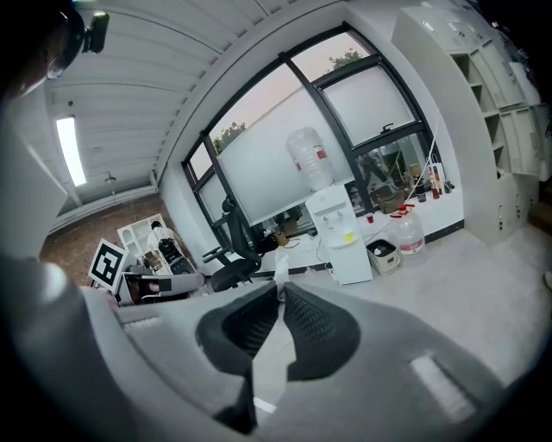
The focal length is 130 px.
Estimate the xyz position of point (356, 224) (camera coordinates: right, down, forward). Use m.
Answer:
(0.561, 0.036, 0.844)

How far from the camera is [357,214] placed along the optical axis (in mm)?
1351

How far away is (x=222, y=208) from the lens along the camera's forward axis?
1489 mm

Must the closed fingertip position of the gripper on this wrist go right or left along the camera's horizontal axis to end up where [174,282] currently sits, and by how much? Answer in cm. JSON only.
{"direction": "left", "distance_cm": 15.2}

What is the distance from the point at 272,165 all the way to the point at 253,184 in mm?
409

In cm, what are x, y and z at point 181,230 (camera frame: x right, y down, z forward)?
(-232.2, 26.9, 274.3)

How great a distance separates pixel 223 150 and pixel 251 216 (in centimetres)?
117.4

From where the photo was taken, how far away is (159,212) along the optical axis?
8.546ft

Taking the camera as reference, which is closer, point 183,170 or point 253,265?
point 253,265

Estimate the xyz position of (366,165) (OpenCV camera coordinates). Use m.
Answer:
(0.950, -0.570, 1.172)

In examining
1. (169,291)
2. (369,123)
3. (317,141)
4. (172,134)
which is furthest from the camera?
(172,134)

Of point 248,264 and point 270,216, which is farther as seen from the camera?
point 270,216

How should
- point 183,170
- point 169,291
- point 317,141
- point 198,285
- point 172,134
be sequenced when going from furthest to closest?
1. point 183,170
2. point 172,134
3. point 317,141
4. point 198,285
5. point 169,291

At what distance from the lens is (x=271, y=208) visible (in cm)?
187.0

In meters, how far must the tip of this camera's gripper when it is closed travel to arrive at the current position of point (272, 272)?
1.84

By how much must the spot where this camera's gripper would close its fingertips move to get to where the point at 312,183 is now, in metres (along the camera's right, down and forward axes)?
(0.272, -0.321, 0.840)

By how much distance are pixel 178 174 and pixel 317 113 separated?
2.77 m

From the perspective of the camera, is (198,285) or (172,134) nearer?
(198,285)

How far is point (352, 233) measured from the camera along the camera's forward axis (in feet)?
2.83

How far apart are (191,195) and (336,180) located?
8.787ft

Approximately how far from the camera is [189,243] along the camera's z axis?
9.115ft

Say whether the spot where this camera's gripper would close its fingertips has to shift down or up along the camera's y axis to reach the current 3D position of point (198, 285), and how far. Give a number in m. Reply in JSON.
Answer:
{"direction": "down", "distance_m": 0.061}

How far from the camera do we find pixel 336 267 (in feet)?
3.35

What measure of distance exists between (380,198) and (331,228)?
67.0 cm

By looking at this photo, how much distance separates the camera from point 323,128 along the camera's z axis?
1.21 m

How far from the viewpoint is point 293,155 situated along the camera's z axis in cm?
92.8

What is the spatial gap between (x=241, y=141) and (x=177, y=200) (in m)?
1.93
